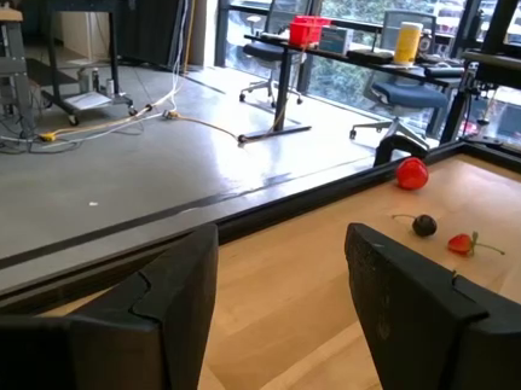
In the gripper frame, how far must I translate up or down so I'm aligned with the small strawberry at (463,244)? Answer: 16.2 centimetres down
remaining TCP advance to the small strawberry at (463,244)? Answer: 28.3 centimetres
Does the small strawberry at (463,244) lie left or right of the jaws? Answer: right
